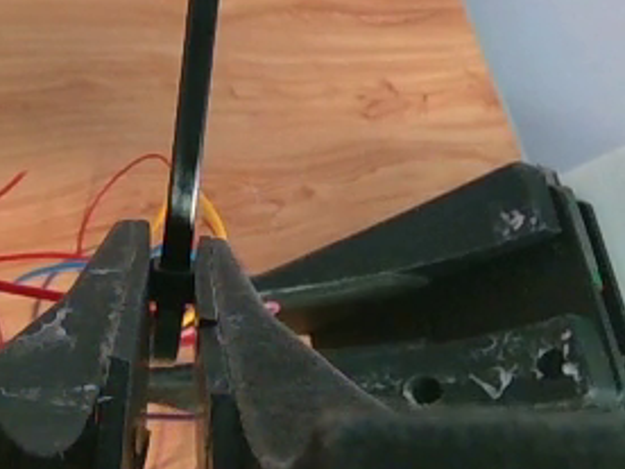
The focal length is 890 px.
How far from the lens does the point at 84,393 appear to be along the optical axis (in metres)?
0.08

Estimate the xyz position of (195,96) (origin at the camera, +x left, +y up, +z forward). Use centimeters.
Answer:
(1.8, 2.1, 13.1)

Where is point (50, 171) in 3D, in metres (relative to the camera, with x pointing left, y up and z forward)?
(0.144, 0.034, 0.473)

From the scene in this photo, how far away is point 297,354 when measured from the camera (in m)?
0.10

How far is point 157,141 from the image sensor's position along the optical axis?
1.736ft

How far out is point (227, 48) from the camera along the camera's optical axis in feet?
1.94

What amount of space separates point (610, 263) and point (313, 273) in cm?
8.0

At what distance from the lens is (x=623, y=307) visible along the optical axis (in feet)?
0.82

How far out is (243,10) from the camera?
0.61 meters

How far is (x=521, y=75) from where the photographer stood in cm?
85.8

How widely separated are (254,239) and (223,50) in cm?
13.1

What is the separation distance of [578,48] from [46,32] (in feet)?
1.67

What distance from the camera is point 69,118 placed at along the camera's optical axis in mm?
490

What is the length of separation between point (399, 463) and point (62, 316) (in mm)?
72

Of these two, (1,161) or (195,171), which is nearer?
(195,171)

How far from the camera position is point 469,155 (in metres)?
0.74

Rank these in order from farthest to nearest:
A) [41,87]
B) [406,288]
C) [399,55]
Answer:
[399,55], [41,87], [406,288]

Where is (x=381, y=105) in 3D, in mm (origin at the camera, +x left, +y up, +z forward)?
(-51, 99, 684)

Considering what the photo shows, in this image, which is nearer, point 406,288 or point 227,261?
point 227,261

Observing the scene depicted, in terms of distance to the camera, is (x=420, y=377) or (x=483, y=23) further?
(x=483, y=23)

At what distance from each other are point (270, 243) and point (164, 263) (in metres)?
0.43

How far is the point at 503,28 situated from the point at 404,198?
28.2cm

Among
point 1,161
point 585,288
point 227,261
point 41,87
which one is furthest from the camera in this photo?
point 41,87
